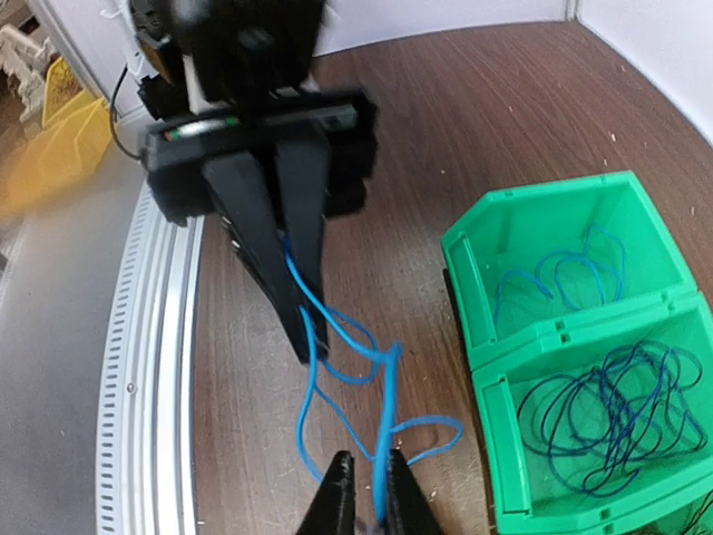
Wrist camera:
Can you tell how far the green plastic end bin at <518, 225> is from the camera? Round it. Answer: Estimated at 12 in.
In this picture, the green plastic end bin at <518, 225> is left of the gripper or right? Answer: Right, that's it.
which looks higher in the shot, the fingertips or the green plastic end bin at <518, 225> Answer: In the shot, the green plastic end bin at <518, 225> appears higher than the fingertips.
